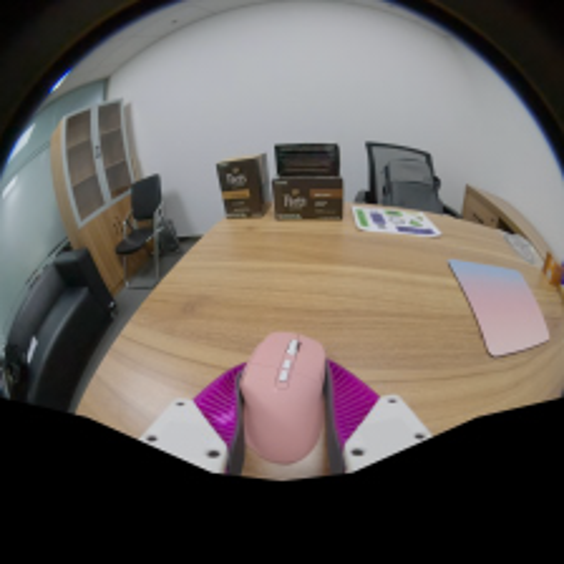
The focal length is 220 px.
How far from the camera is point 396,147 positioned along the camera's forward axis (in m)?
0.969

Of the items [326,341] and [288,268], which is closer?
[326,341]

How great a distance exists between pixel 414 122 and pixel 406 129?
0.105m

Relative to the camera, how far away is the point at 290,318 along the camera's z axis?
259 millimetres

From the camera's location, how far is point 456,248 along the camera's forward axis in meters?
0.348

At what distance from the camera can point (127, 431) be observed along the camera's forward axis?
0.462 feet

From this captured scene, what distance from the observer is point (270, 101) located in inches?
48.18

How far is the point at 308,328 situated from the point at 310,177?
314 mm

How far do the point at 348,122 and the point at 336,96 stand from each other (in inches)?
8.84

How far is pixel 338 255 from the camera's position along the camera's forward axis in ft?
1.161

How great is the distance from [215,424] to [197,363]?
15.7cm

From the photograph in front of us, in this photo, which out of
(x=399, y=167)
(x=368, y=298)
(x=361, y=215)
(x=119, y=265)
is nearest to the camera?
(x=368, y=298)

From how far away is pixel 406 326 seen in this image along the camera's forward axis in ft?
0.745

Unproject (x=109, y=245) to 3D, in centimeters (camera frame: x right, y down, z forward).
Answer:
(-153.9, -32.0, 148.1)

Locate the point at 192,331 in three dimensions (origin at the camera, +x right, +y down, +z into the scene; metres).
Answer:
(-0.112, 0.062, 0.254)

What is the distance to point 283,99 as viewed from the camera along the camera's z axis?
3.924ft

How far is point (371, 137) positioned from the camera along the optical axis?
4.082ft

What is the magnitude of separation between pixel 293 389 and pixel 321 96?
173.5 cm

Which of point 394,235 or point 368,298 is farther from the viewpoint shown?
point 394,235

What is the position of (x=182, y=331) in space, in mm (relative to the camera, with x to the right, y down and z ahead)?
(-127, 63, 255)

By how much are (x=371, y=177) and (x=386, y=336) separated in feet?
3.672

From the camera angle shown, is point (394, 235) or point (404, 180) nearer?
point (394, 235)

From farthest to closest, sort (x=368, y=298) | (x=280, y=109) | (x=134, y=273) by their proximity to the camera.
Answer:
(x=134, y=273), (x=280, y=109), (x=368, y=298)
